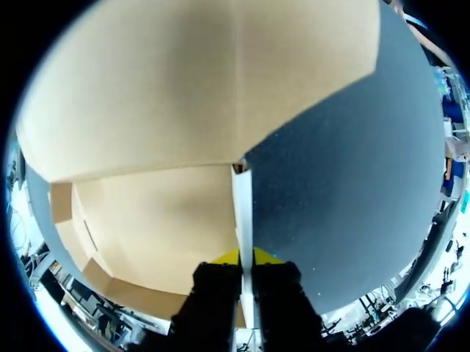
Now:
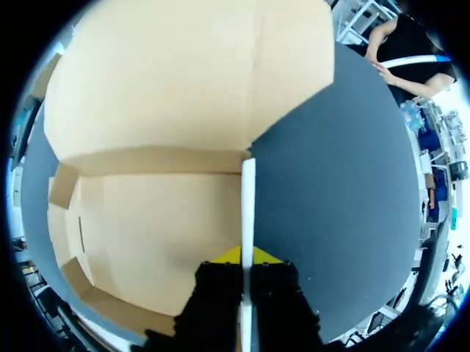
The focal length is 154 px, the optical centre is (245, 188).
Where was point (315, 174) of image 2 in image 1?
[338, 157]
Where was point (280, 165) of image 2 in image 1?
[291, 147]
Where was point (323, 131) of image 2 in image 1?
[353, 93]
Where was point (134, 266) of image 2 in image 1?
[141, 267]
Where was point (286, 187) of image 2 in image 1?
[298, 178]
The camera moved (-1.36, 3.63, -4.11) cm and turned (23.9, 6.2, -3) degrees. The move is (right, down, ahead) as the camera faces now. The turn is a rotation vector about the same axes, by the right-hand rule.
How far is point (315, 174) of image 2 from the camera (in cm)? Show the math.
Same point in image 1: (338, 157)
Lens distortion: too large to triangulate
Depth by eye ≈ 14.2 cm
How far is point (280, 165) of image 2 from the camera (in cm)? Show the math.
Same point in image 1: (291, 147)
Lens distortion: small
Corrected for the turn = (291, 147) rotated by (-23.9, -6.2, 3) degrees = (273, 215)
Parallax in y = 215 − 165 = 50 px
Pixels from centre = 215 − 188 = 27 px
Depth = (focal length × move down − pixels from centre × move ahead) / parallax = (154 × 3.63 − 27 × (-4.11)) / 50 = (559.02 − (-110.97)) / 50 = 669.99 / 50 = 13.4 cm
